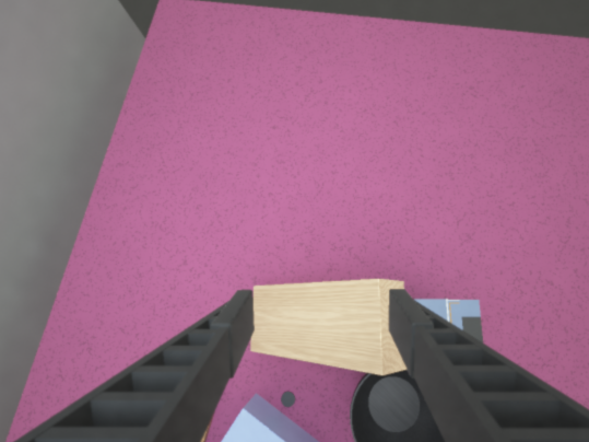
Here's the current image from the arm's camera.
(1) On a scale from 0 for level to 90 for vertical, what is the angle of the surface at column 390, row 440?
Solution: Approximately 49 deg
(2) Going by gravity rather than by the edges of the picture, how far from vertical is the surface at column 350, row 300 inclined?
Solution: Approximately 48 deg
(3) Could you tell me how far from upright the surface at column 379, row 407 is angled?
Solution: Approximately 90 deg
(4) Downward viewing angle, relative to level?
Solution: Approximately 74 deg
